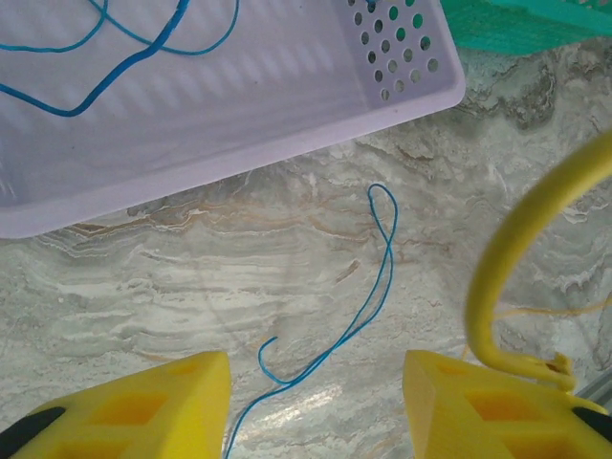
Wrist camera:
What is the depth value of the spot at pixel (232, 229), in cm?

23.9

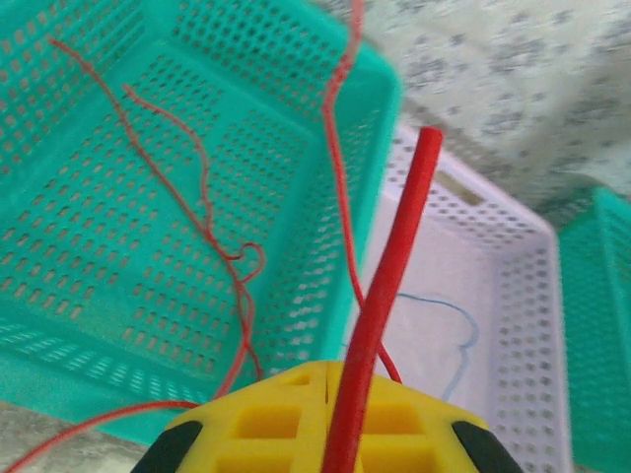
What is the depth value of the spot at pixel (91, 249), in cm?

27.9

